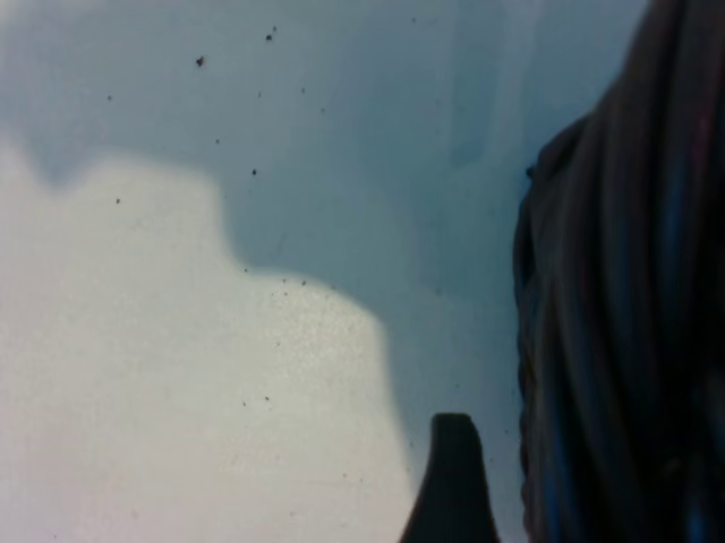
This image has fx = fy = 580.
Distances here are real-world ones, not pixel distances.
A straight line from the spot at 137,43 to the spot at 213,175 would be 3.1 cm long.
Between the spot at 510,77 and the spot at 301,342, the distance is 8.3 cm.
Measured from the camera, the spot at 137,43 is 12.5 cm away.
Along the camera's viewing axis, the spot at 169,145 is 13.1 cm out.
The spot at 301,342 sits 15.0 cm from the camera.
